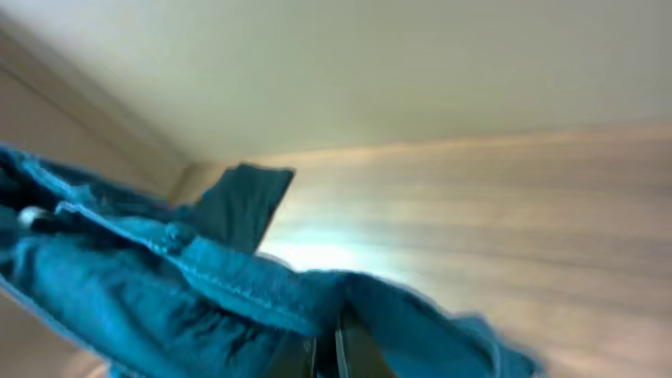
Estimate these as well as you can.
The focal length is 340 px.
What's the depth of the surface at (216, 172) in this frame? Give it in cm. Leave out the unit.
99.6
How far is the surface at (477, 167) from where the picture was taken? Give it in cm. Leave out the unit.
58.6
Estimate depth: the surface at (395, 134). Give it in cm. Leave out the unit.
68.2
